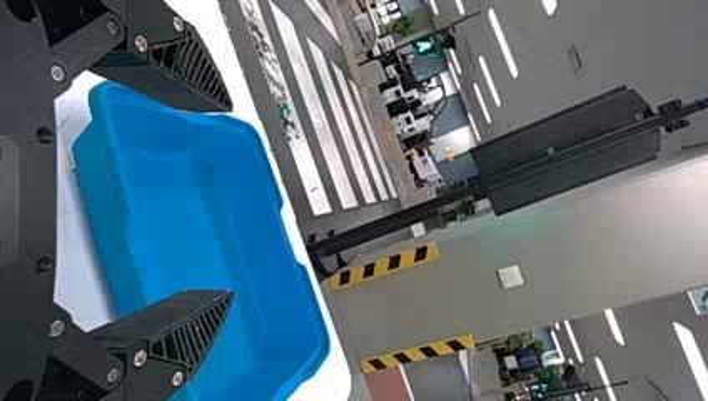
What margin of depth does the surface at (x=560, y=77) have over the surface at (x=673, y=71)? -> Something like 1.92 meters.
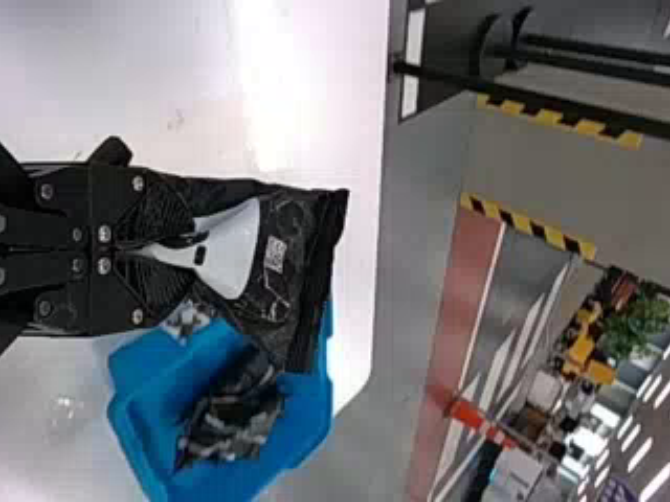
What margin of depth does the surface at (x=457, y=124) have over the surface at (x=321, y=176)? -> Something like 1.84 meters.
